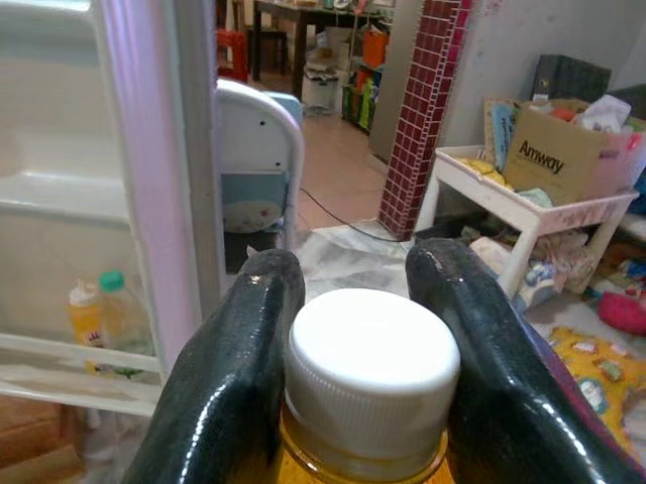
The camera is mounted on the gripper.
Does the white cap fit in 0.5 inches of space side to side? Write 1 for yes and 0 for no.

0

What distance is the white cap from the camera at? Tell me briefly.

Around 2.5 inches.

